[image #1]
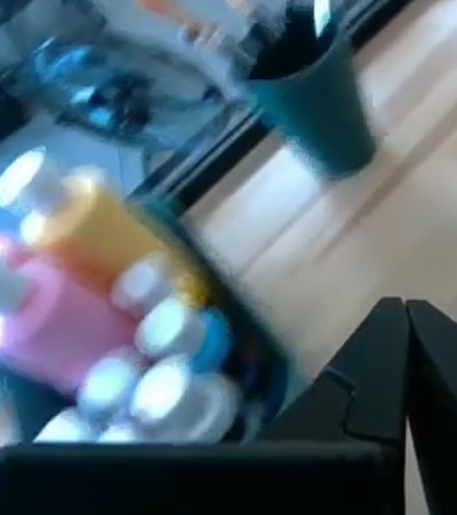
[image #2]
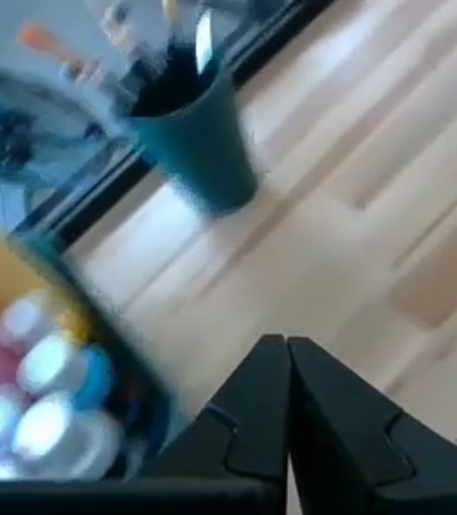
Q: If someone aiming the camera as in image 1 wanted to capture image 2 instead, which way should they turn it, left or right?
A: right
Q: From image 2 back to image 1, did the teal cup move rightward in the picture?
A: yes
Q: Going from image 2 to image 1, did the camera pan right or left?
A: left
